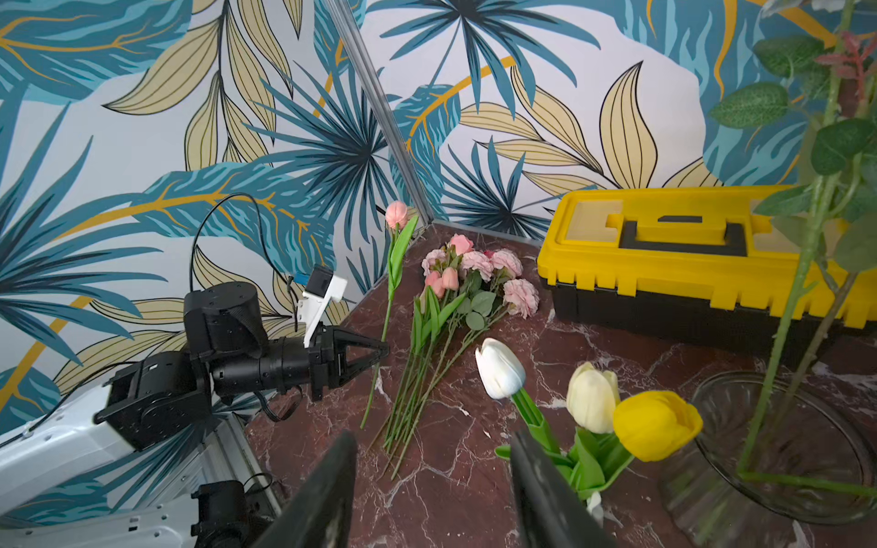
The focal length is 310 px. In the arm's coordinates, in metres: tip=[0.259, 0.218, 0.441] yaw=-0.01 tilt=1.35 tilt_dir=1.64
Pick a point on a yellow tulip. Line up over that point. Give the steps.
Yellow tulip: pixel (656, 423)
Spot straight below the gripper: below the picture
Error right in the picture ~ 0.096 m
Error up in the picture ~ 0.043 m
Picture right, in the arm's axes = (cos(yaw), sin(yaw)) = (cos(-0.01), sin(-0.01)) = (1.000, -0.010)
Picture up, in the arm's axes = (-sin(yaw), cos(yaw)) = (0.010, 1.000)
Move = error right * picture right + error up * picture up = 0.096 * (1.000, -0.010) + 0.043 * (0.010, 1.000) = (0.096, 0.042) m
Goal = tip + move = (0.259, 0.218) + (0.096, 0.042) = (0.355, 0.260) m
Distance to move = sqrt(0.096**2 + 0.042**2) = 0.105 m
Already lined up (within 0.02 m)? 0.105 >= 0.02, so no
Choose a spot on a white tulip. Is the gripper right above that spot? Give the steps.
White tulip: pixel (500, 370)
Spot straight below the gripper: below the picture
Error right in the picture ~ 0.013 m
Error up in the picture ~ 0.098 m
Picture right, in the arm's axes = (cos(yaw), sin(yaw)) = (cos(-0.01), sin(-0.01)) = (1.000, -0.010)
Picture up, in the arm's axes = (-sin(yaw), cos(yaw)) = (0.010, 1.000)
Move = error right * picture right + error up * picture up = 0.013 * (1.000, -0.010) + 0.098 * (0.010, 1.000) = (0.014, 0.098) m
Goal = tip + move = (0.259, 0.218) + (0.014, 0.098) = (0.273, 0.316) m
Distance to move = sqrt(0.014**2 + 0.098**2) = 0.099 m
Lined up (within 0.02 m)? 0.099 >= 0.02, so no
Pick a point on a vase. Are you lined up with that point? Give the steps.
Vase: pixel (726, 512)
Spot straight below the gripper: below the picture
Error right in the picture ~ 0.178 m
Error up in the picture ~ 0.045 m
Picture right, in the arm's axes = (cos(yaw), sin(yaw)) = (cos(-0.01), sin(-0.01)) = (1.000, -0.010)
Picture up, in the arm's axes = (-sin(yaw), cos(yaw)) = (0.010, 1.000)
Move = error right * picture right + error up * picture up = 0.178 * (1.000, -0.010) + 0.045 * (0.010, 1.000) = (0.178, 0.043) m
Goal = tip + move = (0.259, 0.218) + (0.178, 0.043) = (0.437, 0.261) m
Distance to move = sqrt(0.178**2 + 0.043**2) = 0.183 m
Lined up (within 0.02 m)? 0.183 >= 0.02, so no
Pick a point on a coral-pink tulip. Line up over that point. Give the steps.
Coral-pink tulip: pixel (397, 212)
Spot straight below the gripper: below the picture
Error right in the picture ~ -0.095 m
Error up in the picture ~ 0.359 m
Picture right, in the arm's axes = (cos(yaw), sin(yaw)) = (cos(-0.01), sin(-0.01)) = (1.000, -0.010)
Picture up, in the arm's axes = (-sin(yaw), cos(yaw)) = (0.010, 1.000)
Move = error right * picture right + error up * picture up = -0.095 * (1.000, -0.010) + 0.359 * (0.010, 1.000) = (-0.091, 0.360) m
Goal = tip + move = (0.259, 0.218) + (-0.091, 0.360) = (0.168, 0.578) m
Distance to move = sqrt((-0.091)**2 + 0.360**2) = 0.371 m
Already lined up (within 0.02 m)? 0.371 >= 0.02, so no
